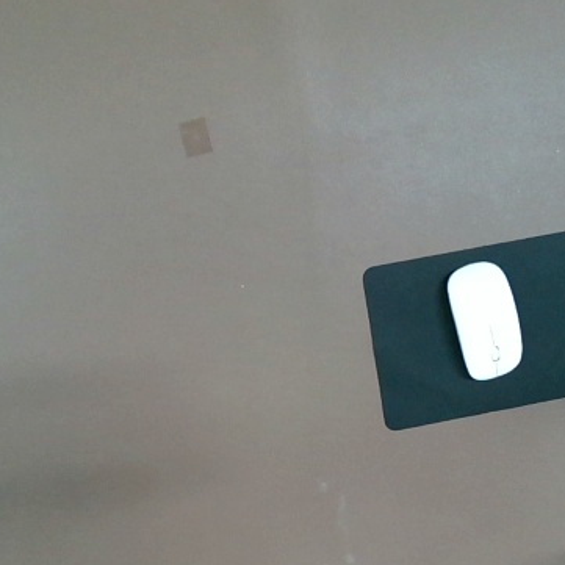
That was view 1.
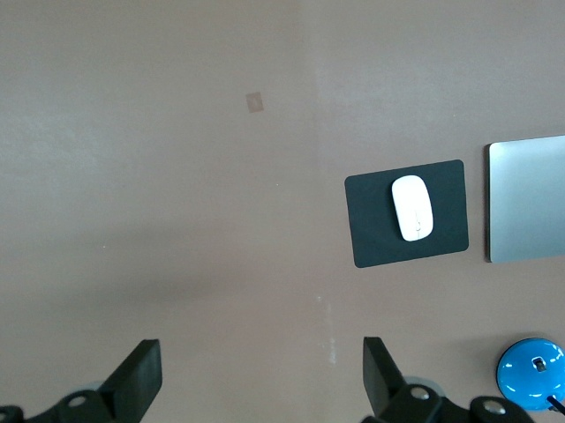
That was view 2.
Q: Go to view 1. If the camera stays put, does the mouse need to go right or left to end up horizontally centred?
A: left
